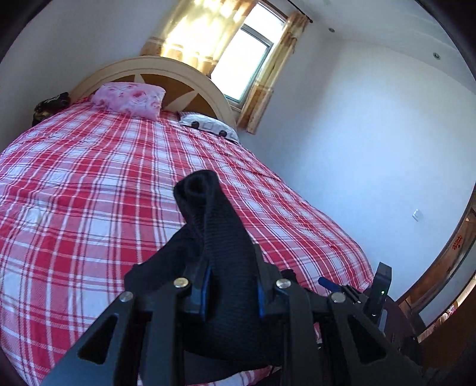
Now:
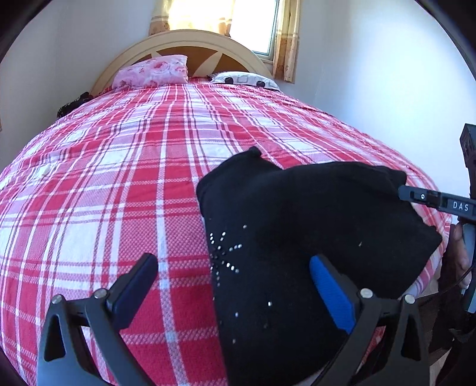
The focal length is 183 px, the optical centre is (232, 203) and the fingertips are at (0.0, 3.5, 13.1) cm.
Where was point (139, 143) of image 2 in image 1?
[118, 216]
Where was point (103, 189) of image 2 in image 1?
[101, 263]
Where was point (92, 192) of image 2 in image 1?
[93, 264]
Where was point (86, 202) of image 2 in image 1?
[91, 273]
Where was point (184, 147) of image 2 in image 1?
[152, 229]
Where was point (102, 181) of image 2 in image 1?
[97, 254]
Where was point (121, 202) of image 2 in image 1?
[118, 278]
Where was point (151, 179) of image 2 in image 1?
[133, 261]
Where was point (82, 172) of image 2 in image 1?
[76, 236]
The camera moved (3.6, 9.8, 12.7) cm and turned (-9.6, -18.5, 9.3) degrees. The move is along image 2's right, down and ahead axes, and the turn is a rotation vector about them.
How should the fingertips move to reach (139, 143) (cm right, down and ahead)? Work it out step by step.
Same point in image 1: (118, 216)
Lens distortion: too large to triangulate
Depth ≈ 26.8 cm
Right of the camera ≈ -15.8 cm
Down from the camera ≈ -10.1 cm
Offset = (right, down, depth) − fingertips = (-15.8, -10.1, 26.8) − (0.0, 3.5, 13.1) = (-15.8, -13.6, 13.7) cm
Between the fingers? no
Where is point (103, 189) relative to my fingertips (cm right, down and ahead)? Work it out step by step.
Same point in image 1: (101, 263)
Lens distortion: too large to triangulate
Depth ≈ 17.6 cm
Right of the camera ≈ -15.2 cm
Down from the camera ≈ -1.7 cm
Offset = (right, down, depth) − fingertips = (-15.2, -1.7, 17.6) − (0.0, 3.5, 13.1) = (-15.2, -5.2, 4.5) cm
Between the fingers? no
